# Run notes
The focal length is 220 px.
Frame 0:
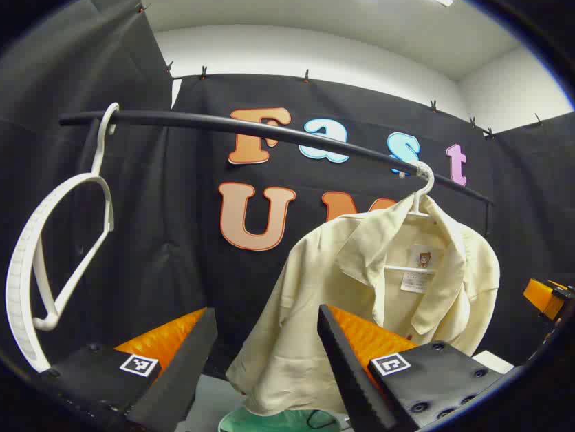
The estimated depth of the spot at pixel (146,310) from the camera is 28 inches.
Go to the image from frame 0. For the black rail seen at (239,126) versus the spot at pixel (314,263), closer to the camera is the black rail seen at (239,126).
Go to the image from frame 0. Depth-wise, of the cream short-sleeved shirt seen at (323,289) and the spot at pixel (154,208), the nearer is the cream short-sleeved shirt seen at (323,289).
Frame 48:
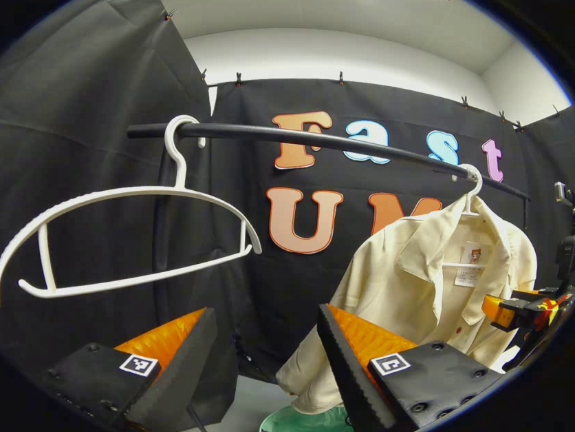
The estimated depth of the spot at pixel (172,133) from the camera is 8 inches.
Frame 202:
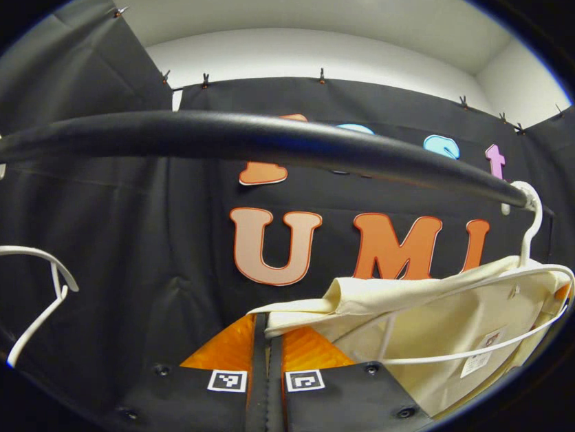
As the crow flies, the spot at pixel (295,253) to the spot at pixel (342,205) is 10 inches.
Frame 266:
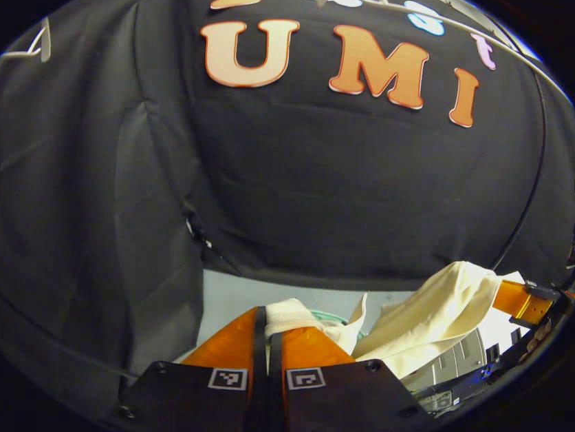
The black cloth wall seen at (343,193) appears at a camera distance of 32 inches.
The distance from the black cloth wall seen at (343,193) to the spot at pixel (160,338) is 40 inches.
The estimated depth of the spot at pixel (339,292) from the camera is 45 inches.
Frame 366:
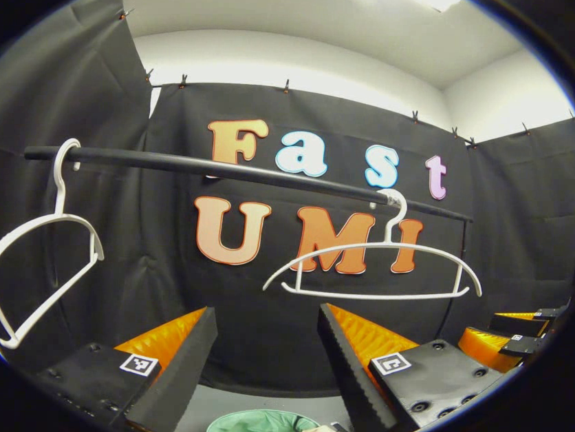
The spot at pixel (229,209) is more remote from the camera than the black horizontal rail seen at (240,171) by 27 inches.
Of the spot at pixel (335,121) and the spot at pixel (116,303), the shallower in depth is the spot at pixel (116,303).
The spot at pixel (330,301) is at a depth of 37 inches.
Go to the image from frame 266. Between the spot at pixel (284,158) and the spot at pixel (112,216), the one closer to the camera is the spot at pixel (112,216).
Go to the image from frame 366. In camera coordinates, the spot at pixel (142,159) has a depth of 7 inches.
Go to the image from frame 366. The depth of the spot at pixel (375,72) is 45 inches.
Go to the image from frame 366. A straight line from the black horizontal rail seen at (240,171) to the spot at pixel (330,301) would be 35 inches long.
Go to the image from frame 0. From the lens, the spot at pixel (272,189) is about 36 inches away.
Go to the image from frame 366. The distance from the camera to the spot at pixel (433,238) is 40 inches.
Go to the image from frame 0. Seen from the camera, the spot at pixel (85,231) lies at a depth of 17 inches.
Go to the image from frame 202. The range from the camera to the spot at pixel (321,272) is 30 inches.
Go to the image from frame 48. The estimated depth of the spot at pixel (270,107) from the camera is 39 inches.
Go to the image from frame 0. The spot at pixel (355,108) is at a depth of 38 inches.
